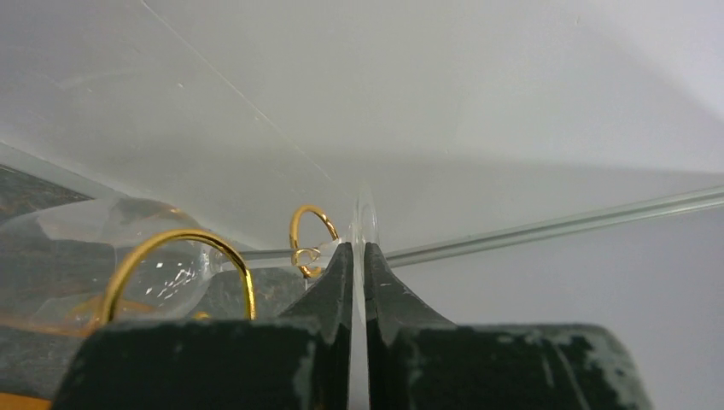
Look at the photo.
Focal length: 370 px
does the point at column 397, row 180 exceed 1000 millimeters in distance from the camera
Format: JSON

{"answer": false}

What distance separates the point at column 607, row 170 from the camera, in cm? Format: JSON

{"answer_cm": 54.4}

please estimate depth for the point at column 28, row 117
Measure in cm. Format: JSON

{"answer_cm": 34.3}

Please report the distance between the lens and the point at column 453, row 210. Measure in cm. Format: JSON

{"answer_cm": 63.4}

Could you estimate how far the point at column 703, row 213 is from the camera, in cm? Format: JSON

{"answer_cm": 64.9}

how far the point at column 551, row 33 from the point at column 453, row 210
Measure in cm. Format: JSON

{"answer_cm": 35.5}

